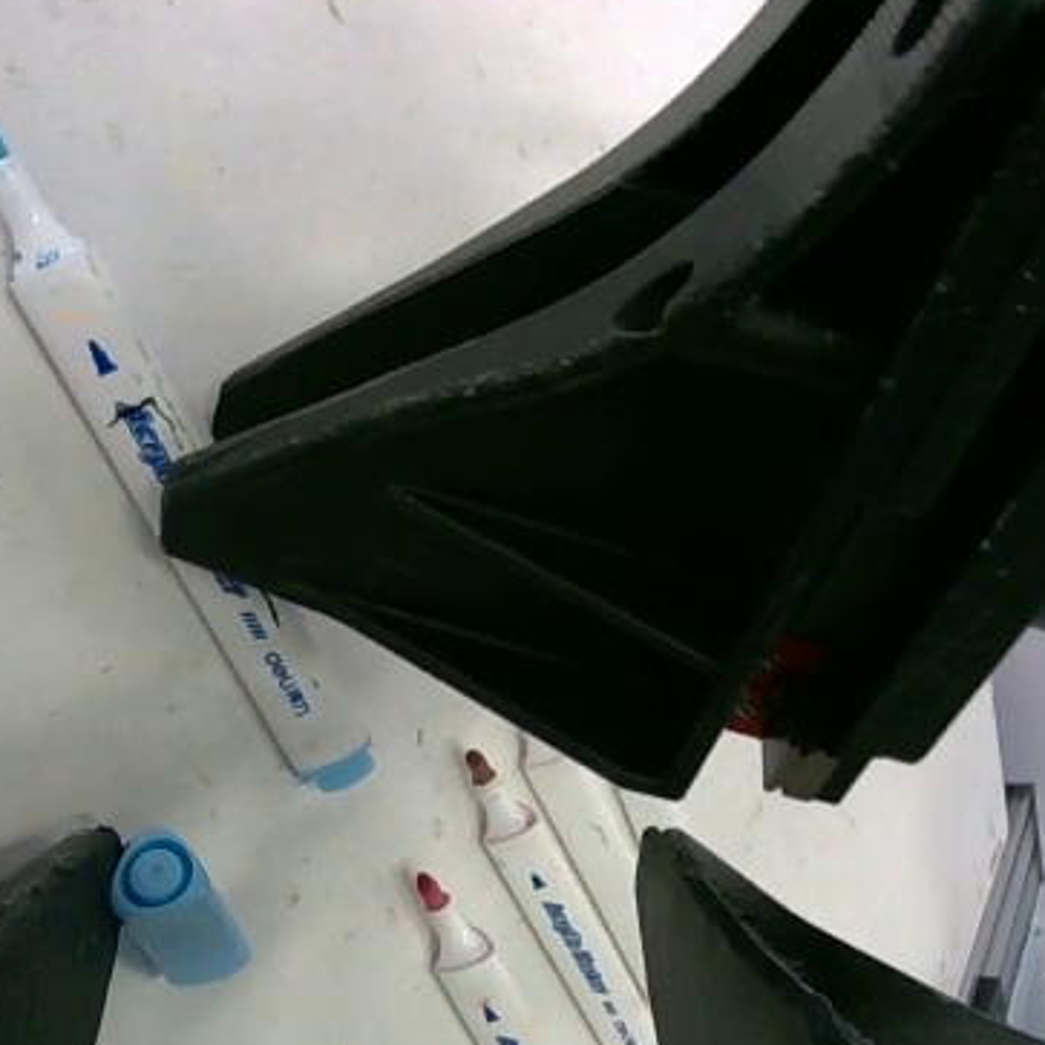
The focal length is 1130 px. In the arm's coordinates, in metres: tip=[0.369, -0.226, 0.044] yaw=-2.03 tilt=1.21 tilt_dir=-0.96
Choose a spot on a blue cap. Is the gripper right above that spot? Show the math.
Blue cap: at (168, 902)
Going straight down, the gripper lands at: (202, 837)
Gap right in the image: about -0.023 m
Gap up in the image: about -0.007 m
Image right, in the arm's axes = (cos(yaw), sin(yaw)) = (cos(-2.03), sin(-2.03)) = (-0.443, -0.896)
Image up, in the arm's axes = (-sin(yaw), cos(yaw)) = (0.896, -0.443)
Move = gap right * image right + gap up * image up = -0.023 * (-0.443, -0.896) + (-0.007) * (0.896, -0.443) = (0.004, 0.024) m
Goal = tip + move = (0.369, -0.226) + (0.004, 0.024) = (0.373, -0.202) m
Length of the move = sqrt(0.004^2 + 0.024^2) = 0.024 m
Lined up (within 0.02 m)? 0.024 >= 0.02, so no
